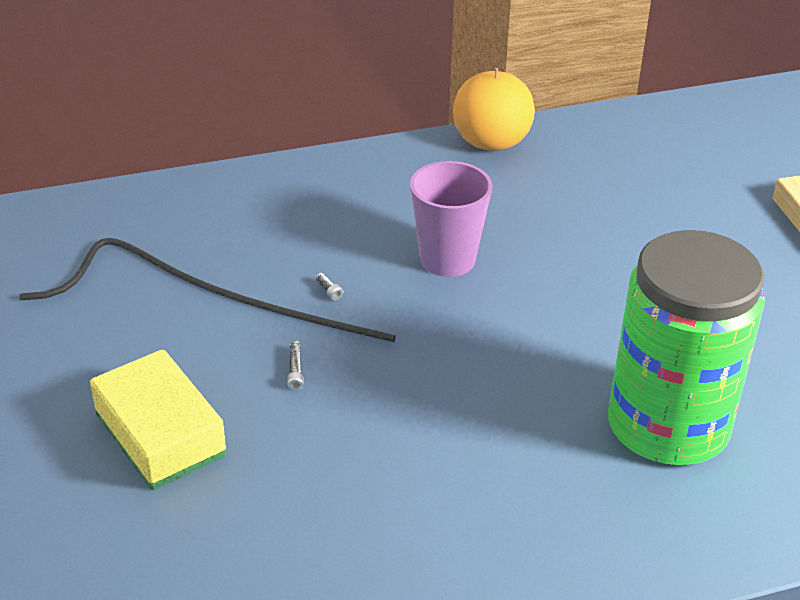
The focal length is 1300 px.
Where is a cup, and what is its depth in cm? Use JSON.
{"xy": [449, 225], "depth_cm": 103.8}
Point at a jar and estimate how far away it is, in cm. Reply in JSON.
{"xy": [685, 346], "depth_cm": 84.5}
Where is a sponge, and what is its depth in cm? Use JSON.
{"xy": [158, 419], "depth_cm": 90.0}
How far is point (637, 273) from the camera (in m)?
0.862
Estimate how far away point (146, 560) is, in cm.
85.1
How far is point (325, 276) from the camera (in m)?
1.067
